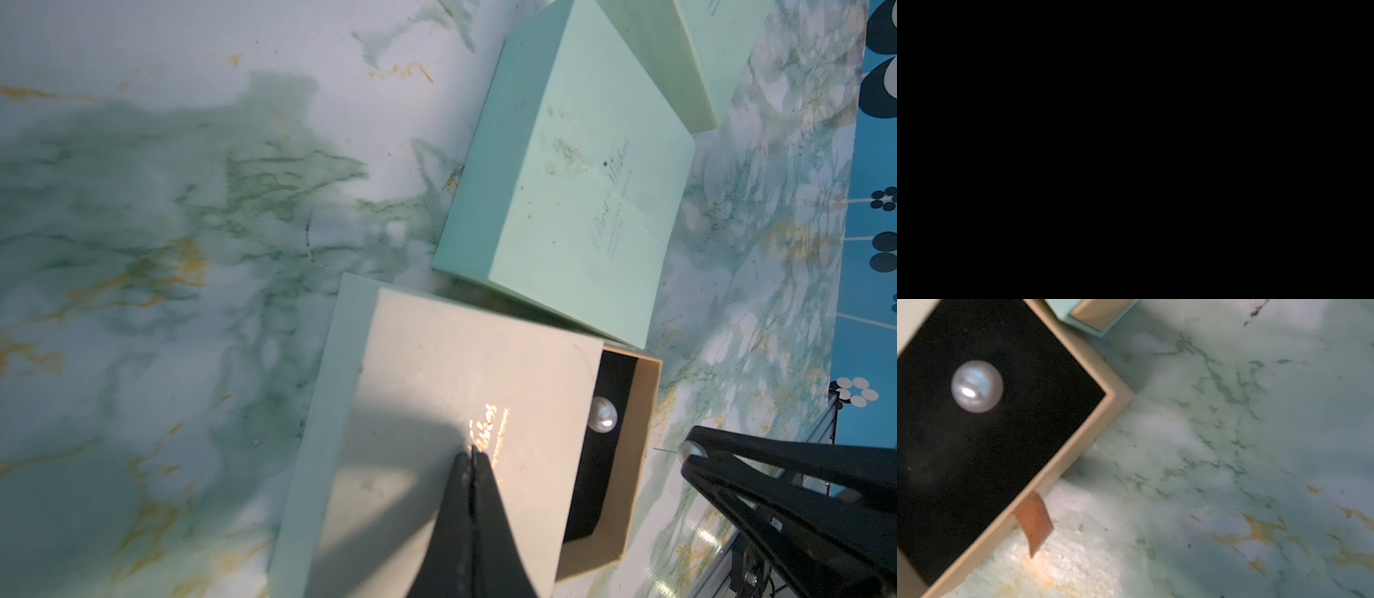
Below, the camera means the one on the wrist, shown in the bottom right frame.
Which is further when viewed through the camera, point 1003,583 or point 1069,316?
point 1003,583

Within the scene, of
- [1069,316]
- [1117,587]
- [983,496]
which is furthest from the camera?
[1117,587]

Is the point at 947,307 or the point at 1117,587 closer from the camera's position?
the point at 947,307

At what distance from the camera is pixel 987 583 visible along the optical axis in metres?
0.144

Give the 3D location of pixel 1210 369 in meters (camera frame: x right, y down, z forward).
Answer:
(0.022, -0.023, 0.125)

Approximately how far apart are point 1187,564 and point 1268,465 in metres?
0.038

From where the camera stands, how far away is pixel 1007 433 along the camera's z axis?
11.2 cm

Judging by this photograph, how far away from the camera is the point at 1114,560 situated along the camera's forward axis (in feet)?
0.445

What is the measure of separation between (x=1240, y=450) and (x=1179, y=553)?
3.6 centimetres

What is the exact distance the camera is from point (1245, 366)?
0.405ft

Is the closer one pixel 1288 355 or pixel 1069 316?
pixel 1069 316

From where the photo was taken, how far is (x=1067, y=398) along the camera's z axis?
10.8 cm

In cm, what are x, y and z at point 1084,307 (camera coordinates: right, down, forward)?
(-1.2, -3.2, 9.6)

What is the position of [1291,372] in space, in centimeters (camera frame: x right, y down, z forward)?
(4.5, -2.1, 12.2)

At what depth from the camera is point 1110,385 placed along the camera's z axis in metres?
0.100

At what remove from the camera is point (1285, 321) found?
0.120 m

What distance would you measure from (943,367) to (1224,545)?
98 millimetres

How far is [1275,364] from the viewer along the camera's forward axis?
0.122 metres

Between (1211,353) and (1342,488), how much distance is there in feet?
0.168

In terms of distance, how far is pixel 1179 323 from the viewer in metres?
0.124

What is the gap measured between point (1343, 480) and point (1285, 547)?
2.4 centimetres

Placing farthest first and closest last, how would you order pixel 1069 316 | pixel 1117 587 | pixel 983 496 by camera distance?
pixel 1117 587 → pixel 983 496 → pixel 1069 316

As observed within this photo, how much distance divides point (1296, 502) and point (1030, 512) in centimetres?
7.7
